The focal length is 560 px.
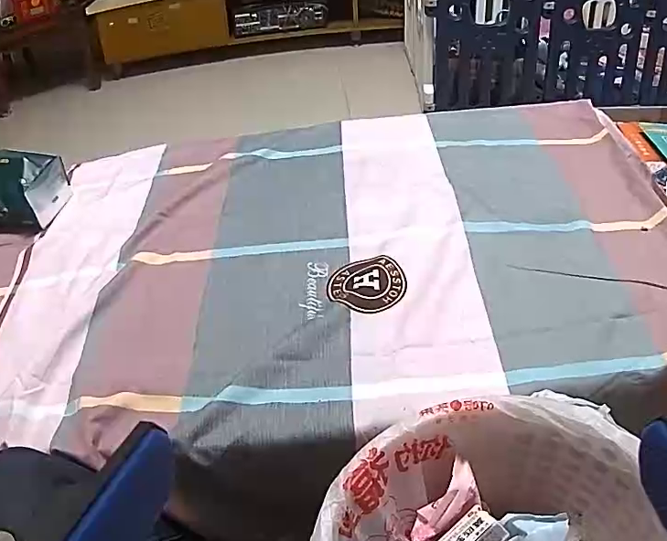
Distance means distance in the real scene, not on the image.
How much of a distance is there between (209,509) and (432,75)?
159.1 centimetres

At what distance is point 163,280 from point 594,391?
0.451 metres

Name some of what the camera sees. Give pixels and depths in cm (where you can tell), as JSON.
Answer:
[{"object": "white lined trash bin", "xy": [628, 480]}, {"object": "blue-and-white playpen fence", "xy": [593, 28], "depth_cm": 158.3}]

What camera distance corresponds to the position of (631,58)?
164.3 cm

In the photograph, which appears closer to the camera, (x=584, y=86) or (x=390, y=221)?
(x=390, y=221)

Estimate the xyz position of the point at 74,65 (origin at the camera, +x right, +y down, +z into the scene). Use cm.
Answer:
(-144.9, -109.8, 271.4)

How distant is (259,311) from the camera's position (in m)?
0.553

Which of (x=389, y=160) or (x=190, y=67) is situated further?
(x=190, y=67)

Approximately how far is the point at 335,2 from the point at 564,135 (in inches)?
75.69

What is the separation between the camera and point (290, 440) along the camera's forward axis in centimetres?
44.1

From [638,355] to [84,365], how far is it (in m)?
0.526

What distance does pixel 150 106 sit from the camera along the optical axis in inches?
86.45

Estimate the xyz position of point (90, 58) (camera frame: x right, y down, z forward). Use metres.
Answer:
(-1.180, -0.981, 2.364)

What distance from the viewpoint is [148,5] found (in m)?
2.231

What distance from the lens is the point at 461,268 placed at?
57.3cm

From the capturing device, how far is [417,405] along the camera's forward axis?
45.0 cm

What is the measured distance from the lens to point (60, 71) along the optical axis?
8.832 feet

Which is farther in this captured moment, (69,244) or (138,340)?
(69,244)
